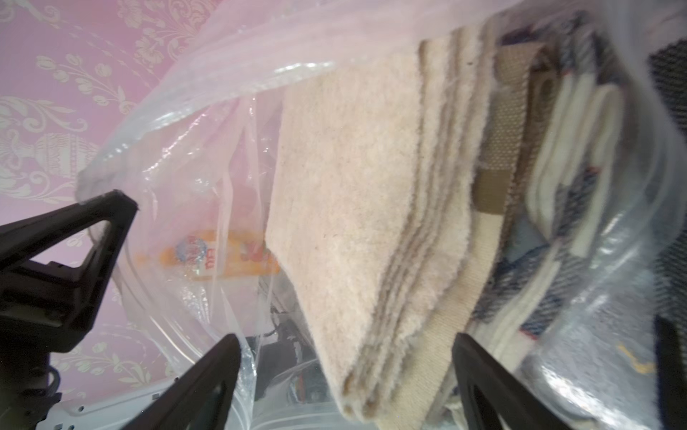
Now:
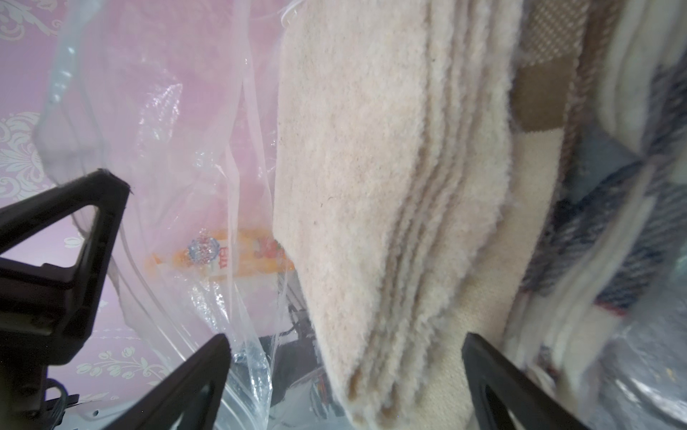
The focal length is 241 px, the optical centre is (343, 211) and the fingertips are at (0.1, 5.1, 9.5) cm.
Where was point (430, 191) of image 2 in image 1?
[413, 245]
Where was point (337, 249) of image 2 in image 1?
[338, 276]
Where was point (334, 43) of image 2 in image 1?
[345, 107]
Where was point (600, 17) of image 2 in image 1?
[527, 151]
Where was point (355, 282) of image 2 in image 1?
[353, 306]
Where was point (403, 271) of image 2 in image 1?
[390, 301]
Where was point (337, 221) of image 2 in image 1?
[339, 253]
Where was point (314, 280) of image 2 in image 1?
[313, 296]
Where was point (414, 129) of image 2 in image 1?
[405, 200]
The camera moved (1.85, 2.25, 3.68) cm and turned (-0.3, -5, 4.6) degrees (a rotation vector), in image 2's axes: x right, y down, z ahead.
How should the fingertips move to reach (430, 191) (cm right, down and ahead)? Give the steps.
Match in image 1: (413, 245)
Lens distortion: small, but non-square pixels can throw off triangulation
Depth by eye ≈ 10.6 cm
Right of the camera = (x − centre x) × depth ÷ focal length = (430 − 343) × 10.6 ÷ 241 = 3.8 cm
Down from the camera = (y − centre y) × depth ÷ focal length = (191 − 211) × 10.6 ÷ 241 = -0.9 cm
Offset = (right, down, depth) − fingertips = (3.8, -0.9, 10.6) − (0.1, 5.1, 9.5) = (3.7, -6.0, 1.1) cm
Between the fingers? no
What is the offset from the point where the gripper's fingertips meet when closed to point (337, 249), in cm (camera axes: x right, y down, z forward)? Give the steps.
Match in image 1: (338, 276)
Lens distortion: small
Without the rotation = (338, 276) rotated by (0.3, 5, -4.6) degrees = (364, 274)
Shift in x = 364 − 337 = 27 px
Pixels from centre = 364 − 343 = 21 px
Depth = (focal length × move right − pixels from centre × move ahead) ÷ shift = (241 × 1.85 − 21 × 3.68) ÷ 27 = (445.85 − 77.28) ÷ 27 = 368.57 ÷ 27 = 13.7 cm
Right of the camera ≈ -0.3 cm
Down from the camera ≈ 2.0 cm
Offset = (right, down, depth) − fingertips = (-0.3, 2.0, 13.7) − (0.1, 5.1, 9.5) = (-0.4, -3.1, 4.2) cm
Between the fingers? no
